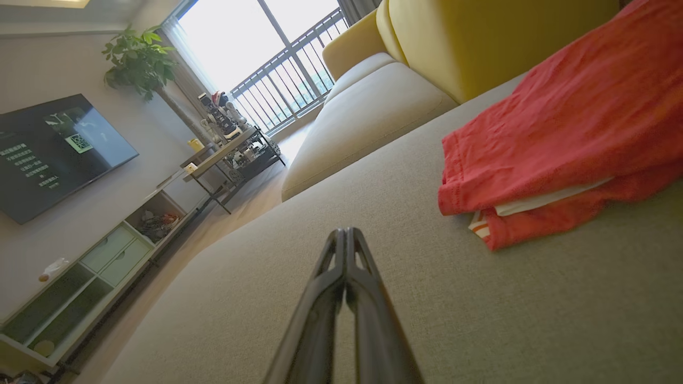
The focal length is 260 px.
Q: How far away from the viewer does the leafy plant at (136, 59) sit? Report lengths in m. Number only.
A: 2.79
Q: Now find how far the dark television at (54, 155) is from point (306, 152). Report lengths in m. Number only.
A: 2.55
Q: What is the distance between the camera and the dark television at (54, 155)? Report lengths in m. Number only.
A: 2.05
